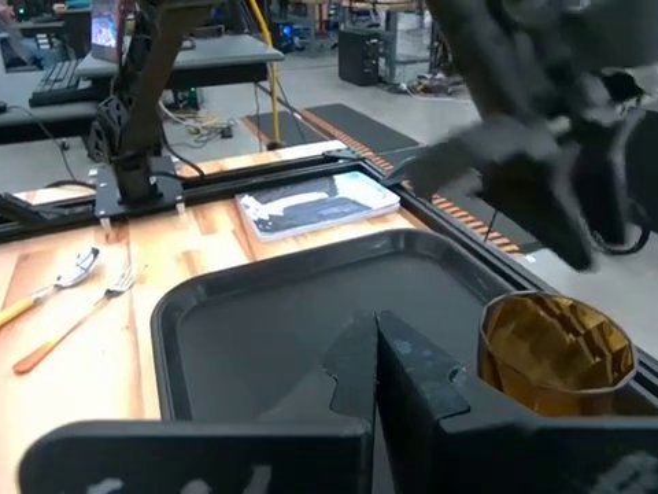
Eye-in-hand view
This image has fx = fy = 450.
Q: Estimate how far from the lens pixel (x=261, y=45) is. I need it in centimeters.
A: 117.5
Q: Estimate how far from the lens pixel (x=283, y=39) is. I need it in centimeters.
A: 553.5
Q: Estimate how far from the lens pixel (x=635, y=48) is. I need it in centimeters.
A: 20.2
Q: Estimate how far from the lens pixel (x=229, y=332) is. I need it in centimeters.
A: 45.4
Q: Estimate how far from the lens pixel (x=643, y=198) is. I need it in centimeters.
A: 200.7
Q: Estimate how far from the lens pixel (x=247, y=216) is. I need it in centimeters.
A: 65.1
